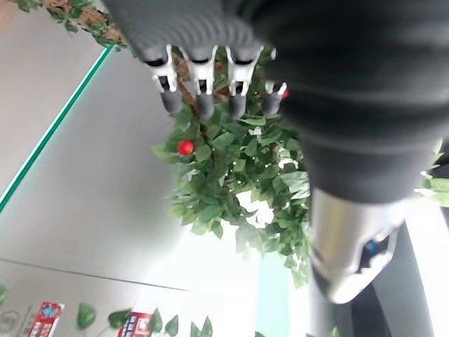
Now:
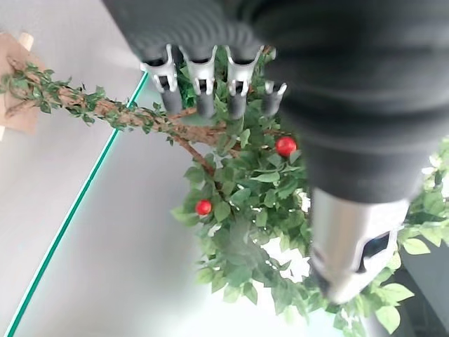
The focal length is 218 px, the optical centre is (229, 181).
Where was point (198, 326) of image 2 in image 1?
[162, 260]
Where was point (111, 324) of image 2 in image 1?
[78, 247]
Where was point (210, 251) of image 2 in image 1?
[185, 191]
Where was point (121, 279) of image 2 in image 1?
[91, 209]
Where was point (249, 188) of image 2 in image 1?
[233, 134]
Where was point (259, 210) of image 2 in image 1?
[239, 161]
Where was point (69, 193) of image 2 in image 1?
[39, 114]
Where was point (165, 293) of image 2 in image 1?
[134, 228]
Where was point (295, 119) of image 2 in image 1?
on the gripper
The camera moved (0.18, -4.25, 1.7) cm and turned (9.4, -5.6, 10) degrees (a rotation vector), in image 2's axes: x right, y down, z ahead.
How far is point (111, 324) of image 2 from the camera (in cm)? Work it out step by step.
Same point in image 1: (78, 247)
Lens distortion: small
Without the rotation = (78, 247) rotated by (-9.4, 5.6, -10) degrees = (115, 308)
Shift in y = 308 − 324 = -16 px
Pixels from centre = 308 − 181 = 127 px
Depth = (focal length × move down − pixels from centre × move ahead) / shift = (218 × (-4.25) − 127 × 1.7) / (-16) = (-926.5 − 215.9) / (-16) = -1142.4 / (-16) = 71.4 cm
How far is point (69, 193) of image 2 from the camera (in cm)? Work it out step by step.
Same point in image 1: (39, 114)
Lens distortion: small
Without the rotation = (39, 114) rotated by (-9.4, 5.6, -10) degrees = (73, 183)
Shift in y = 183 − 193 = -10 px
Pixels from centre = 183 − 181 = 2 px
Depth = (focal length × move down − pixels from centre × move ahead) / shift = (218 × (-4.25) − 2 × 1.7) / (-10) = (-926.5 − 3.4) / (-10) = -929.9 / (-10) = 93.0 cm
